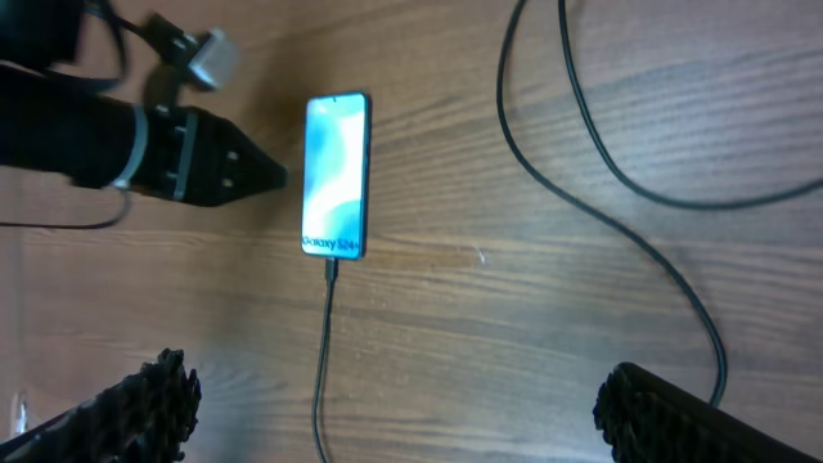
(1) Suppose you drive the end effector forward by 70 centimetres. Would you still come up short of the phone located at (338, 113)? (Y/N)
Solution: N
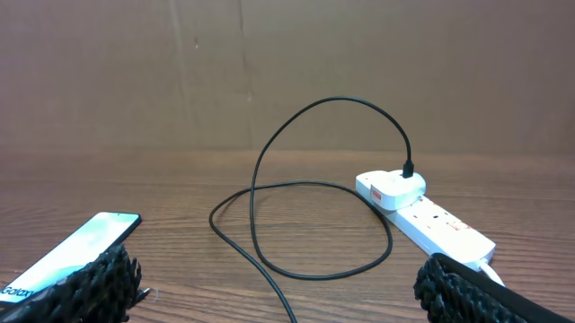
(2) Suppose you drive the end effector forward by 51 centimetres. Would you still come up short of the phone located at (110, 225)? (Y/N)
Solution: N
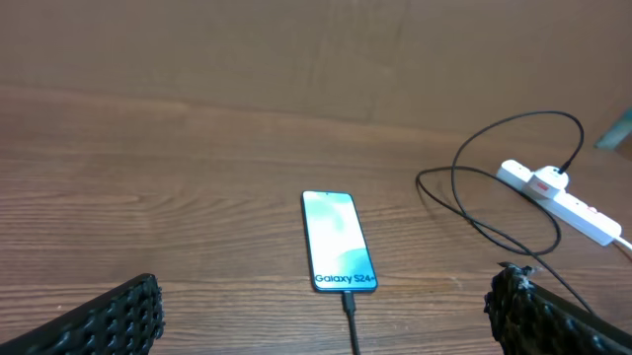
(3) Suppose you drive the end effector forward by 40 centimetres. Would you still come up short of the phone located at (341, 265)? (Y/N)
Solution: N
